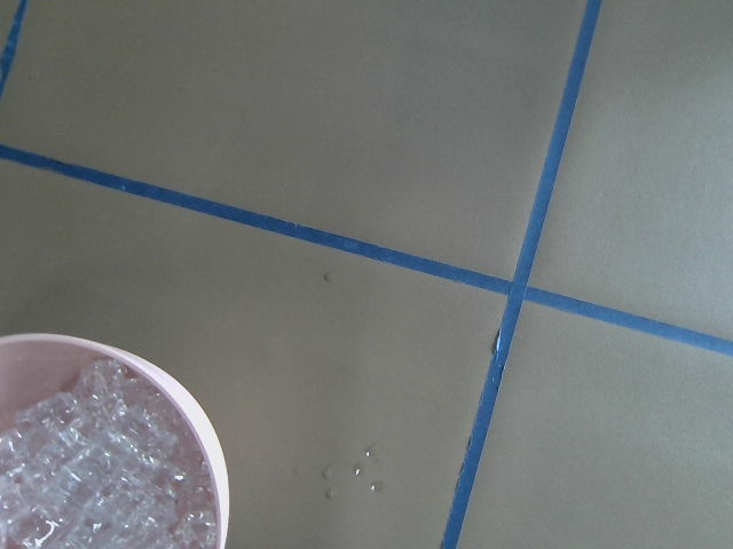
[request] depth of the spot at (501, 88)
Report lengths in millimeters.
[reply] around 379 millimeters
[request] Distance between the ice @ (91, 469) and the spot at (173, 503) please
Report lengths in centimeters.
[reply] around 5 centimeters
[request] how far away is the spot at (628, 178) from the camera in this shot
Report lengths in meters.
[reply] around 0.37 meters
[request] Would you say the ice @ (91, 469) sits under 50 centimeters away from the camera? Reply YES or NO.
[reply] YES
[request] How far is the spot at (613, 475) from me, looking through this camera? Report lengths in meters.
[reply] around 0.36 meters
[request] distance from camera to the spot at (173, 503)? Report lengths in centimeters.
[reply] around 33 centimeters
